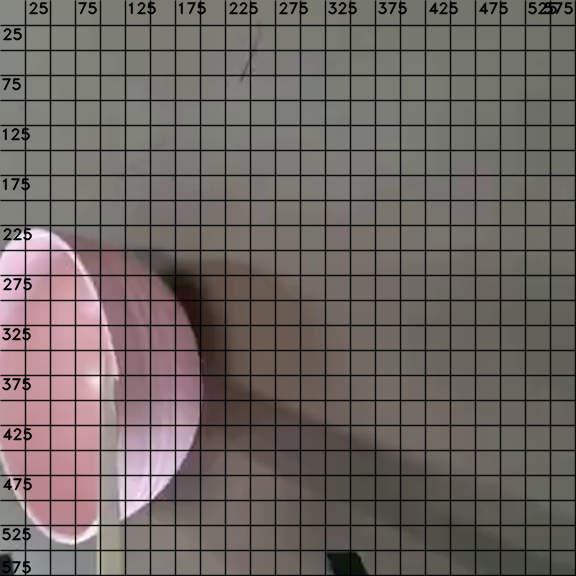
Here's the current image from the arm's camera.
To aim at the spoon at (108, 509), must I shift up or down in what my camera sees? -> up
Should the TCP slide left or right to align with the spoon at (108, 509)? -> left
